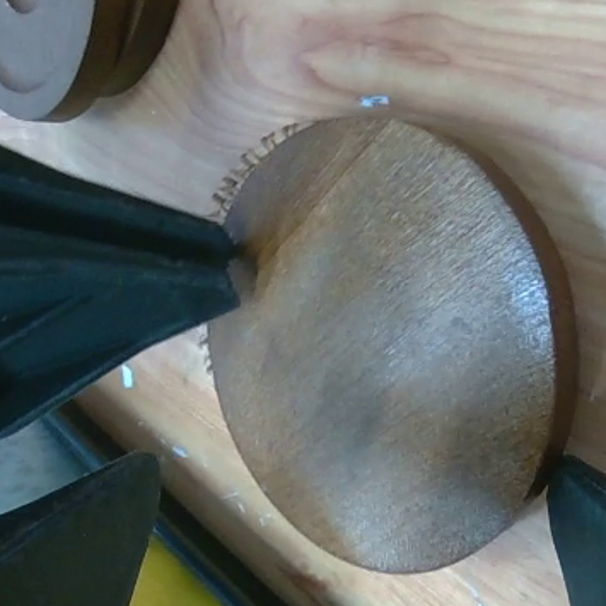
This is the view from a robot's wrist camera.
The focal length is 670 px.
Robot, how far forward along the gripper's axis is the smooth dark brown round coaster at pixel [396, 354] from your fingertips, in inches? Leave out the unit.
0.8
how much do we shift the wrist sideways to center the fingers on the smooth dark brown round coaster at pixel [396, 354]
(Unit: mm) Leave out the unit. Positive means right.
+10
